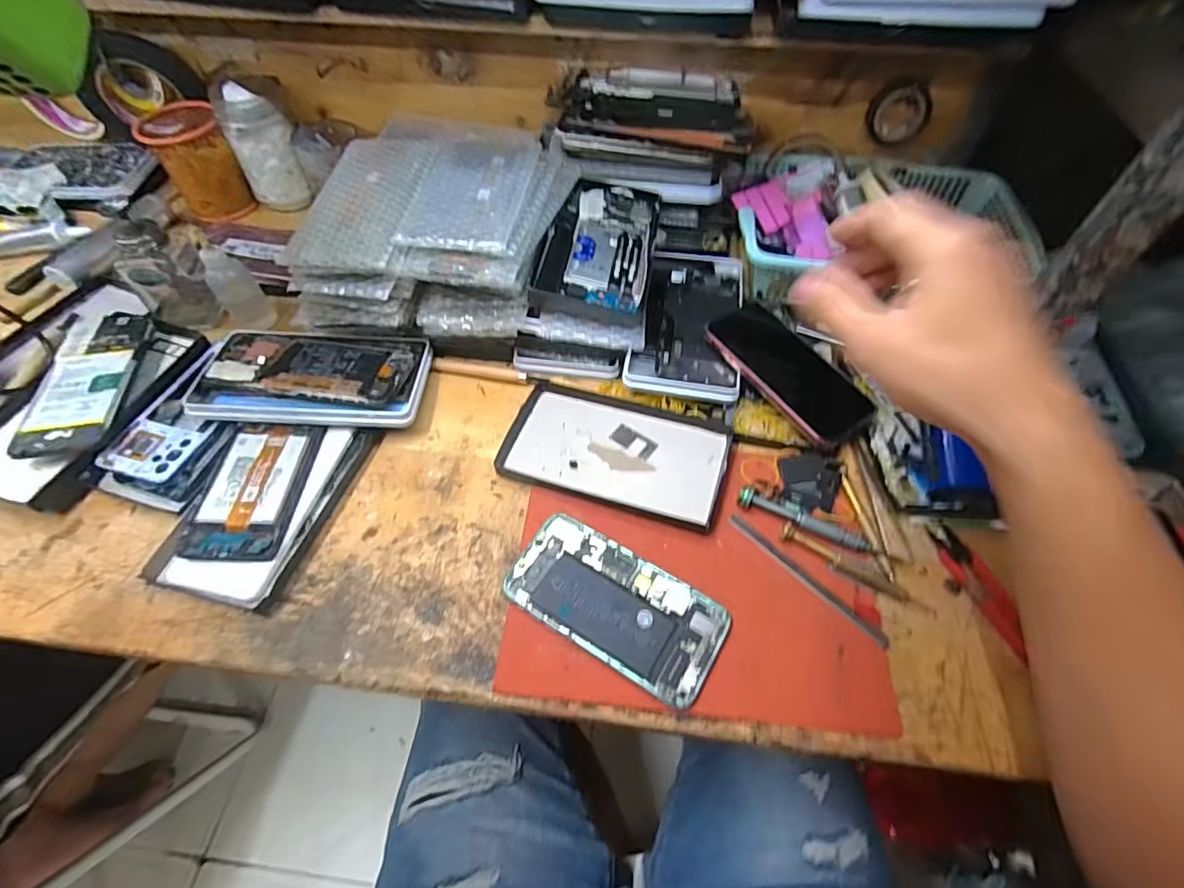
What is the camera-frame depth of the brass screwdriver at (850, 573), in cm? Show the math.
Edges: (782, 536), (932, 609)
Actual span across the line of sight ≈ 12.1 cm
Span in the image = √((932 - 782)² + (609 - 536)²) = 167 px
Focal length ≈ 540 px
Distance = focal length × actual span / span in the image = 540 × 12.1 / 167 = 39.1 cm
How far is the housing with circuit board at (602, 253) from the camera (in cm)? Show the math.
Edges: (609, 184), (582, 318)
Actual span across the line of sight ≈ 12.8 cm
Span in the image = √((609 - 582)² + (318 - 184)²) = 137 px
Distance = focal length × actual span / span in the image = 540 × 12.8 / 137 = 50.5 cm
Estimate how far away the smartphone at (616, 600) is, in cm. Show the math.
Edges: (528, 543), (713, 666)
Actual span across the line of sight ≈ 15.5 cm
Span in the image = √((713 - 528)² + (666 - 543)²) = 222 px
Distance = focal length × actual span / span in the image = 540 × 15.5 / 222 = 37.7 cm
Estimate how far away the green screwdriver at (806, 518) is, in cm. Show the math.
Edges: (738, 495), (874, 549)
Actual span across the line of sight ≈ 11.1 cm
Span in the image = √((874 - 738)² + (549 - 495)²) = 146 px
Distance = focal length × actual span / span in the image = 540 × 11.1 / 146 = 41.1 cm
